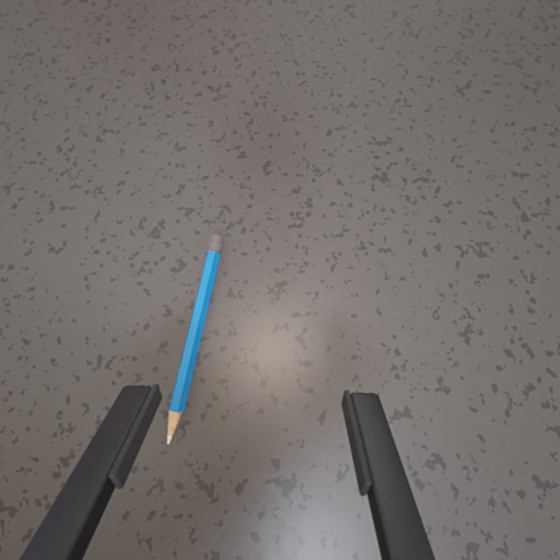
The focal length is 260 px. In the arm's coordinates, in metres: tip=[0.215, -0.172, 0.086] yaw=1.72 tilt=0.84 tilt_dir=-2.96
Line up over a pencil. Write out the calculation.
Pencil: at (194, 334)
Where the gripper would land if lowered vertically: (261, 382)
Offset right in the image ≈ -0.044 m
Offset up in the image ≈ 0.028 m
Image right, in the arm's axes = (cos(yaw), sin(yaw)) = (cos(1.72), sin(1.72)) = (-0.149, 0.989)
Image up, in the arm's axes = (-sin(yaw), cos(yaw)) = (-0.989, -0.149)
Move = offset right × image right + offset up × image up = -0.044 × (-0.149, 0.989) + 0.028 × (-0.989, -0.149) = (-0.021, -0.048) m
New position = tip + move = (0.215, -0.172) + (-0.021, -0.048) = (0.194, -0.220) m
Distance to move = √((-0.021)² + (-0.048)²) = 0.052 m
Lined up already (within 0.02 m)? 0.052 ≥ 0.02, so no
